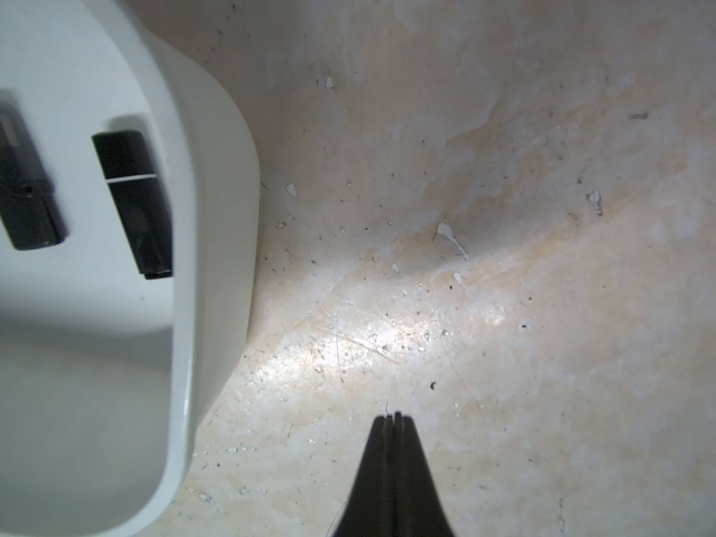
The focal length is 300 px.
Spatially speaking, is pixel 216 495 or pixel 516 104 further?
pixel 216 495

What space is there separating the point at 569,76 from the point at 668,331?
0.407ft

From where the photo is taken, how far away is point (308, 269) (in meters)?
0.145

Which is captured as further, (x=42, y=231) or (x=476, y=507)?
(x=476, y=507)

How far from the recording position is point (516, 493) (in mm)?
171

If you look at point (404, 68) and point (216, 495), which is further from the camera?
point (216, 495)

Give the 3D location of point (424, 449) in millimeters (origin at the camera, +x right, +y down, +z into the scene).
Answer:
(38, 95, 168)

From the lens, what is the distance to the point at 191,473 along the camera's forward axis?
0.611 ft

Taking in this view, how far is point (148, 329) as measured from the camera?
0.158 meters

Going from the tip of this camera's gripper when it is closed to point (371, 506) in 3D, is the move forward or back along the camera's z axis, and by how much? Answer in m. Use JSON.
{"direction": "back", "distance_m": 0.034}

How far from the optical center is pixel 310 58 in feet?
0.394

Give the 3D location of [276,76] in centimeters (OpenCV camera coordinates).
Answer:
(-3.2, -7.2, 12.3)

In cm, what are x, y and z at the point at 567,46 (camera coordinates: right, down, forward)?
(8.2, -8.1, 11.0)

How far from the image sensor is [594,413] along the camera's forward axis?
0.152m

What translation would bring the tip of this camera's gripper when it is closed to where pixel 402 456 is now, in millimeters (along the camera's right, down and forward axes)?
(3, -6, -21)

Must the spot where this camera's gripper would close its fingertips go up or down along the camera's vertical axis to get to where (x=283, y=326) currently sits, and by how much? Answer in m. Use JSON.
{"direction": "up", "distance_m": 0.022}

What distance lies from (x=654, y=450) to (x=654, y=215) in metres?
0.125

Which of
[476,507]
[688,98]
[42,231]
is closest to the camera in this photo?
[688,98]

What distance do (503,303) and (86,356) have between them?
0.679 ft

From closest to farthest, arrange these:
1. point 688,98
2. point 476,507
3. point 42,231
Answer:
point 688,98
point 42,231
point 476,507

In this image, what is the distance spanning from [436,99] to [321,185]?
5.8 cm

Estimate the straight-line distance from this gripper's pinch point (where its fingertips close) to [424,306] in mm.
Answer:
64

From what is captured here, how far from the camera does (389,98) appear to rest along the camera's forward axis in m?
0.121

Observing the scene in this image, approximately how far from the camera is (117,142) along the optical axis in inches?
4.98

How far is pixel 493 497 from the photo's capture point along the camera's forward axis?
17.3cm

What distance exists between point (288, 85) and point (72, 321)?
0.150 m

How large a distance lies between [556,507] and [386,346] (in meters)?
0.143
